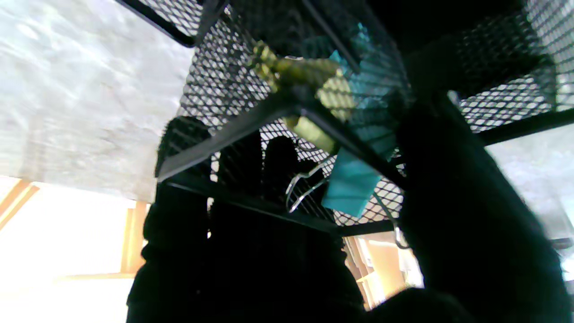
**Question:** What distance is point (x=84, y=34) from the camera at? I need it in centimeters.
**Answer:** 13.1 cm

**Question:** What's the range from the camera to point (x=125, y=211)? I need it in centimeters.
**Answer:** 36.6 cm

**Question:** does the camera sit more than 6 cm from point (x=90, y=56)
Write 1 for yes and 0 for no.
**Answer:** 1

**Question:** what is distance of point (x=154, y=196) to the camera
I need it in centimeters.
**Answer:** 36.6 cm

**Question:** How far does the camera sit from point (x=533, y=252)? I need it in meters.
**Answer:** 0.048 m

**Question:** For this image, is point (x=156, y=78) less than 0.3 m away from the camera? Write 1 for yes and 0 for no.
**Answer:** 1

